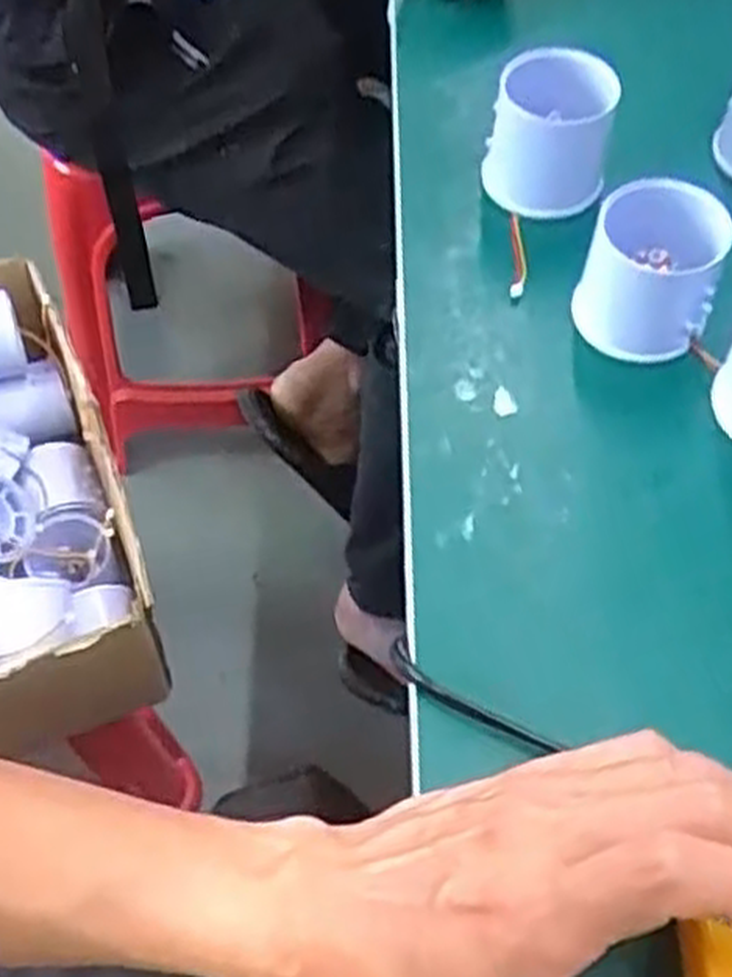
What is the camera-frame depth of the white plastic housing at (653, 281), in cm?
42.8
